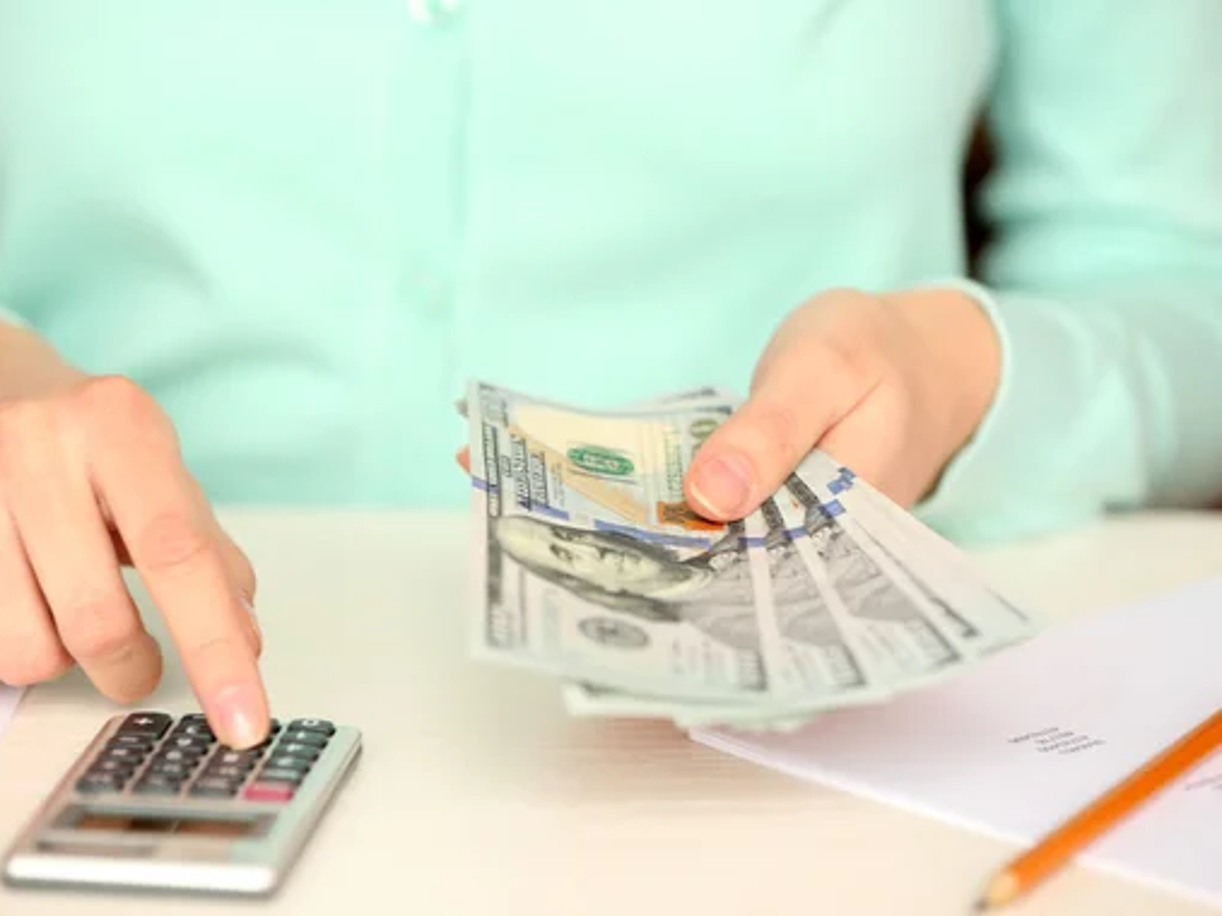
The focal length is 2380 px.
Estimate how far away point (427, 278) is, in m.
0.86
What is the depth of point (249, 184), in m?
0.84
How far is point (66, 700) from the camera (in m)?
0.67
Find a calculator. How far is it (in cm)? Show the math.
Position in the image: (184, 808)
Opposite edges: (6, 854), (353, 765)
Size in pixels = sqrt((353 - 6)**2 + (854 - 765)**2) = 358 px
Real size ~ 8.8 cm
Depth = focal length * real size / size in pixels = 2380 * 8.8 / 358 = 58.5 cm
